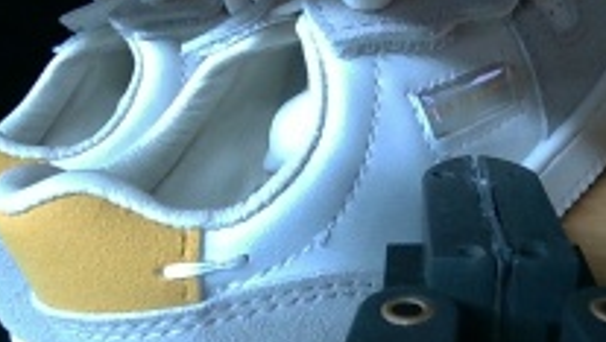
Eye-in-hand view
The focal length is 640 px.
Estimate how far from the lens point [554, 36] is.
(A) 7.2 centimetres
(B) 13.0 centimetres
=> (B)
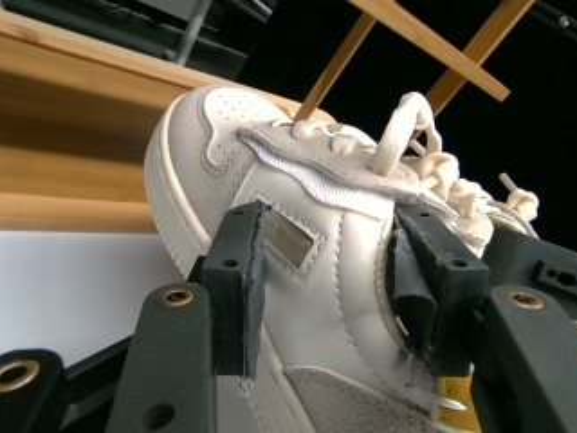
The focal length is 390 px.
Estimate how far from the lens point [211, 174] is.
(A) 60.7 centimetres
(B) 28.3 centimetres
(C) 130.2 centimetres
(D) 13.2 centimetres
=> (D)
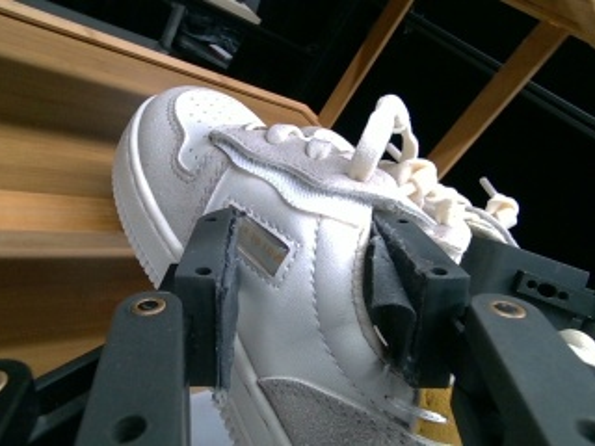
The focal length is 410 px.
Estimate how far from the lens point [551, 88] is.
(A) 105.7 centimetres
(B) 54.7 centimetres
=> (A)
